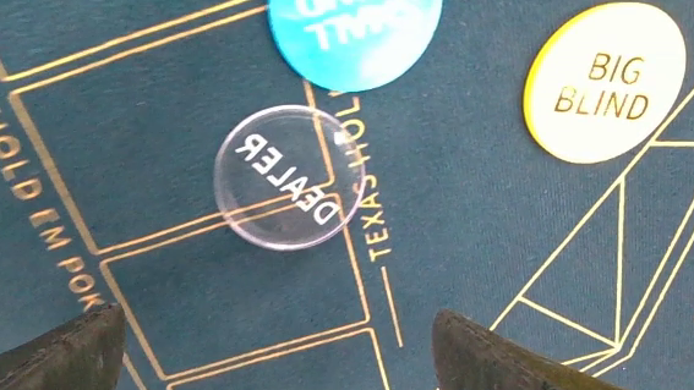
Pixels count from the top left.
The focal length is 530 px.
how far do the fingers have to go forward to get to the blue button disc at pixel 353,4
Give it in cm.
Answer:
7.0 centimetres.
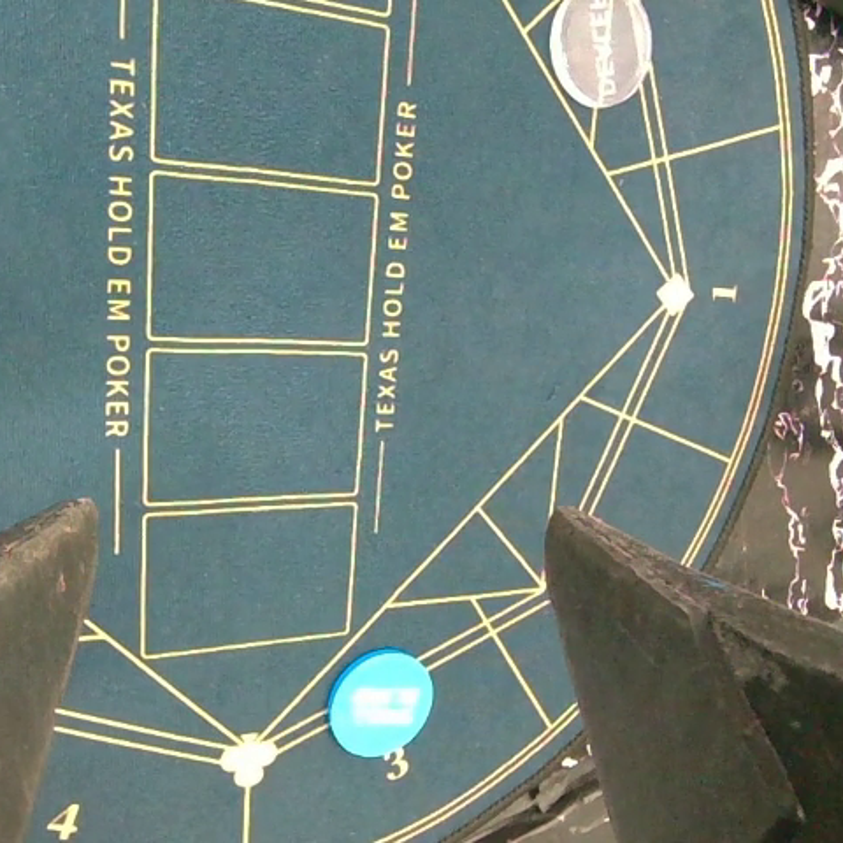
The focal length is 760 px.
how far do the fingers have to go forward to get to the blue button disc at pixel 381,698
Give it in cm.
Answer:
4.2 centimetres.
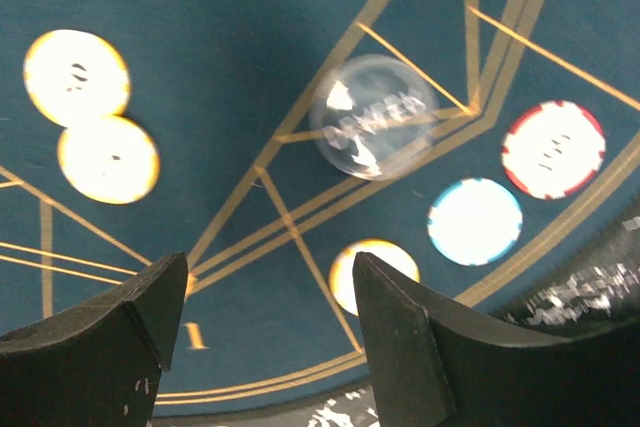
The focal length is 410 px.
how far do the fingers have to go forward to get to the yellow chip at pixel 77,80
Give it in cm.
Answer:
7.0 centimetres.
